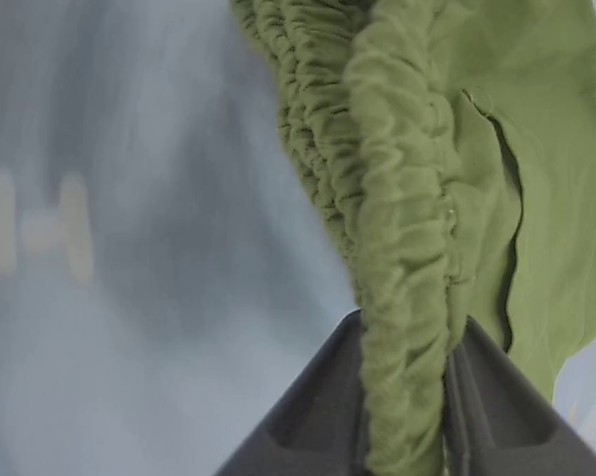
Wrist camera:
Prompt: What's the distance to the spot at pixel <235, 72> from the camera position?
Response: ~0.114 m

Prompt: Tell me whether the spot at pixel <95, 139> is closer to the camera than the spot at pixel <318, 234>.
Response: yep

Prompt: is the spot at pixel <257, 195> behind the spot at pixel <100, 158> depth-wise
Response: yep

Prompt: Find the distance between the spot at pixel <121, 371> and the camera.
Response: ~0.118 m

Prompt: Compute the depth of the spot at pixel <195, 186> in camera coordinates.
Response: ~0.118 m

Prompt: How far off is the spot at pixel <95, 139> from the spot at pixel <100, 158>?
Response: ~0.006 m

